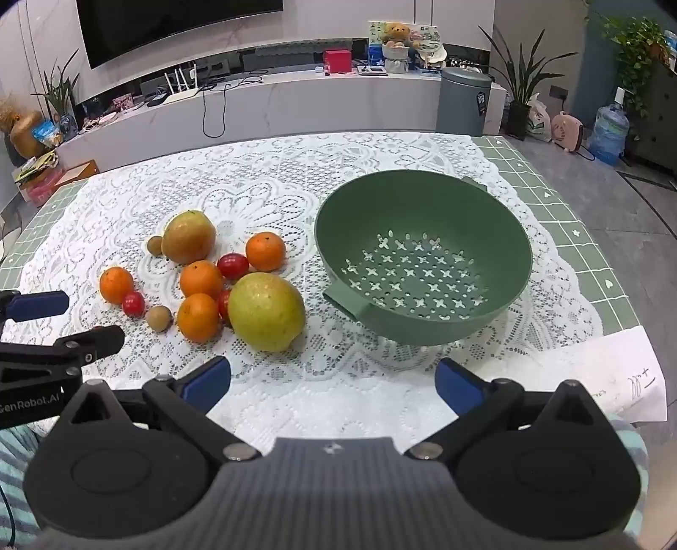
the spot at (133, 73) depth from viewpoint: 133cm
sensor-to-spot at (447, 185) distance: 32cm
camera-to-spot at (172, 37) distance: 121cm
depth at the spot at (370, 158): 51cm
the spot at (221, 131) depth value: 151cm
